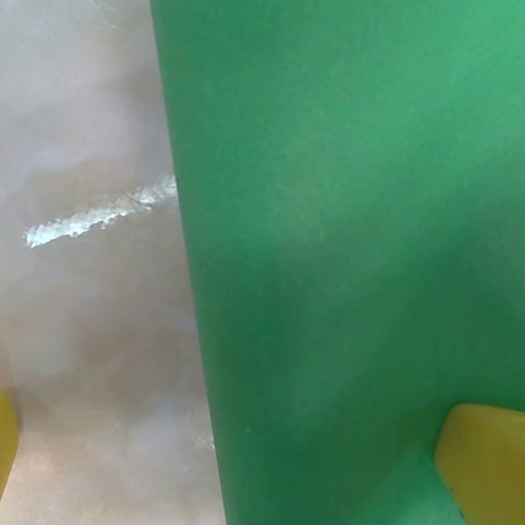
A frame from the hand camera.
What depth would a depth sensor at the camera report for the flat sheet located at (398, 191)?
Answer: 3.0 inches
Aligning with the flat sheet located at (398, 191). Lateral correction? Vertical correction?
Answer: Right: 1.0 inches, up: 1.8 inches
